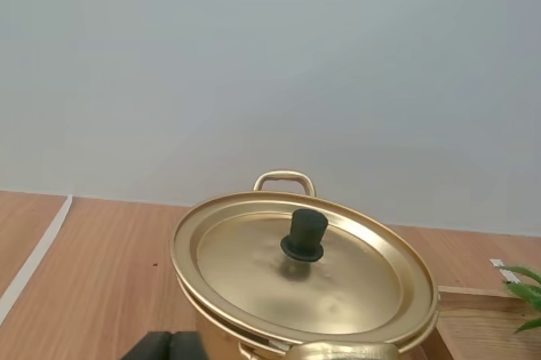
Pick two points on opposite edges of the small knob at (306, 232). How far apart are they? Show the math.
Actual size ~ 3.3 cm
Opposite edges: (298, 260), (314, 210)
Apparent size = sqrt((314 - 298)**2 + (260 - 210)**2) = 52 px
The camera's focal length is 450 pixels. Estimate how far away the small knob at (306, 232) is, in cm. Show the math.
Distance from the camera = focal length * actual size / apparent size = 450 * 3.3 / 52 = 28.6 cm
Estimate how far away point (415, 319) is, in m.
0.25
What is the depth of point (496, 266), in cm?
44.8
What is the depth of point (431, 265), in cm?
43.9
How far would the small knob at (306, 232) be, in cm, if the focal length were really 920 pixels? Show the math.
Distance from the camera = focal length * actual size / apparent size = 920 * 3.3 / 52 = 58.4 cm
